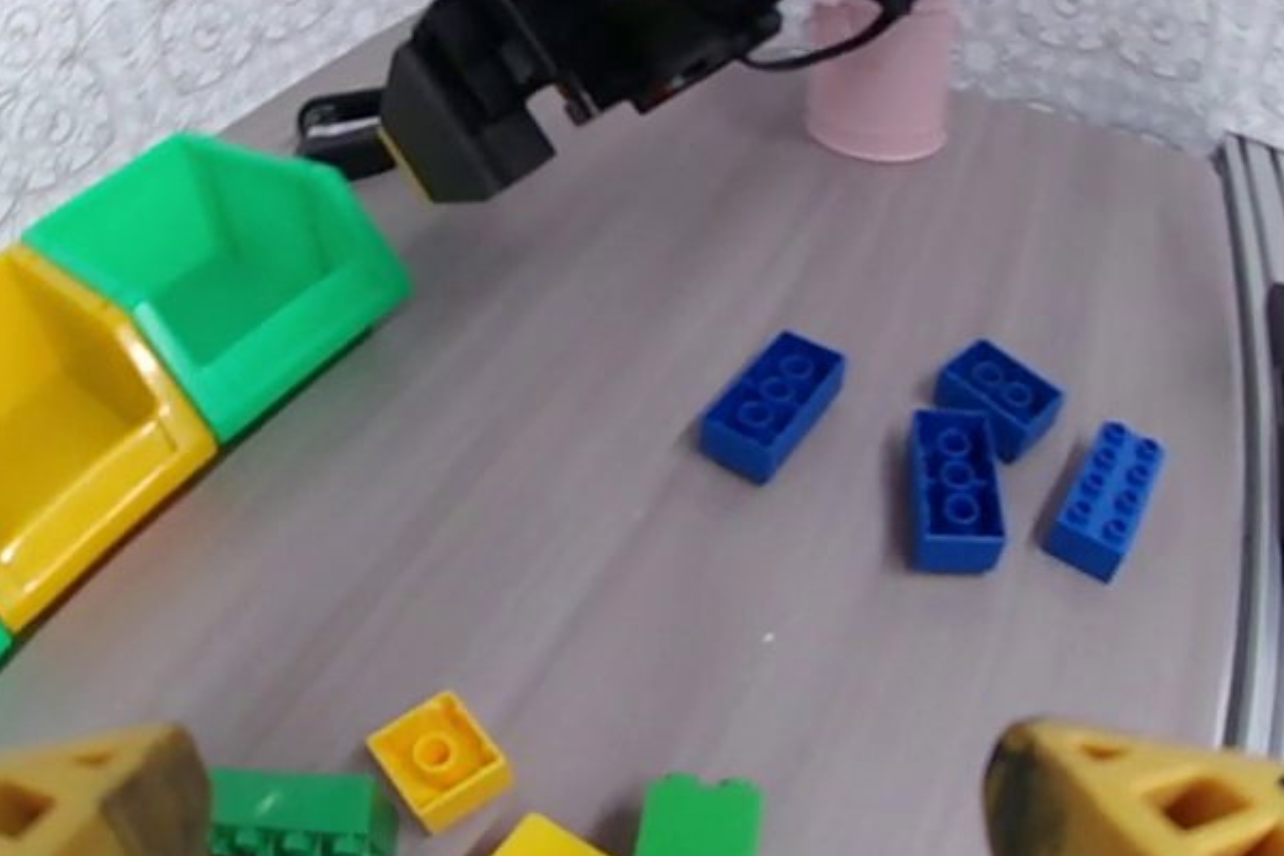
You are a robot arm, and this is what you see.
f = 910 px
Relative to the yellow lego at (x=438, y=758), does the pink cup belong to the foreground or the background of the shot? the background
Suppose someone exchanges the positions of the blue lego at (x=759, y=421) and the yellow lego at (x=438, y=758); where would the blue lego at (x=759, y=421) sit relative to the yellow lego at (x=438, y=758) in the photo, right or left? left
Which side of the image centre is crowded by the pink cup, left or right? right
If the pink cup were in the middle of the frame, which direction, right or left, would the camera turn to put the yellow lego at (x=438, y=758) there instead? left
In a re-render with exponential distance fog, which would show weaker contrast, the pink cup or the yellow lego at (x=438, y=758)? the pink cup
